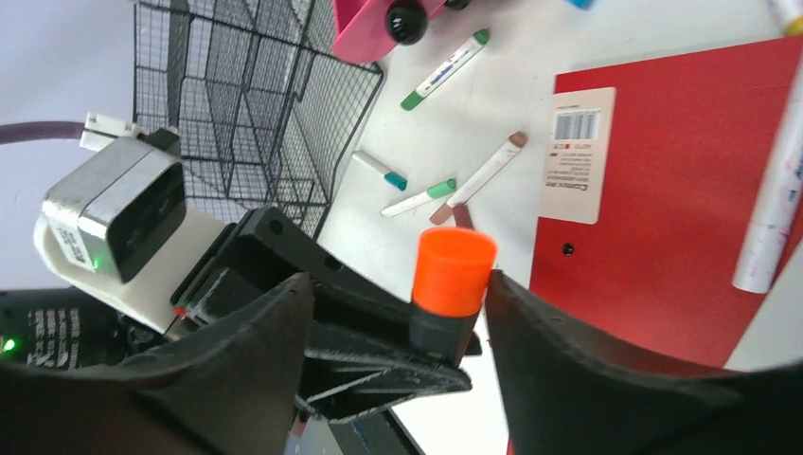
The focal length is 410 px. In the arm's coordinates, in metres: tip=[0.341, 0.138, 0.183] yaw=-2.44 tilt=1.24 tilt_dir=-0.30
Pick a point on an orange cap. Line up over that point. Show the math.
Orange cap: pixel (455, 250)
Where the gripper would land: (622, 267)
Offset right in the picture ≈ 0.017 m (as if seen from straight overhead; perspective puts the point's pixel left of the landing spot)
Offset up in the picture ≈ 0.011 m
Picture right, in the arm's axes = (cos(yaw), sin(yaw)) = (cos(-2.44), sin(-2.44)) = (-0.764, -0.645)
Picture up, in the arm's axes = (-sin(yaw), cos(yaw)) = (0.645, -0.764)
Move = offset right × picture right + offset up × picture up = 0.017 × (-0.764, -0.645) + 0.011 × (0.645, -0.764) = (-0.006, -0.019) m
Goal = tip + move = (0.341, 0.138) + (-0.006, -0.019) = (0.335, 0.119) m
Distance to move = √((-0.006)² + (-0.019)²) = 0.01992 m
Lined up before the move (within 0.02 m)? 0.01992 < 0.02, so yes
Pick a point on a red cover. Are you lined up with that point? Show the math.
Red cover: pixel (642, 280)
Where the gripper would land: (622, 267)
Offset right in the picture ≈ 0.010 m
Offset up in the picture ≈ -0.006 m
Picture right, in the arm's axes = (cos(yaw), sin(yaw)) = (cos(-2.44), sin(-2.44)) = (-0.764, -0.645)
Picture up, in the arm's axes = (-sin(yaw), cos(yaw)) = (0.645, -0.764)
Move = offset right × picture right + offset up × picture up = 0.010 × (-0.764, -0.645) + (-0.006) × (0.645, -0.764) = (-0.012, -0.002) m
Goal = tip + move = (0.341, 0.138) + (-0.012, -0.002) = (0.329, 0.136) m
Distance to move = √((-0.012)² + (-0.002)²) = 0.012 m
Lined up (within 0.02 m)? 0.012 < 0.02, so yes
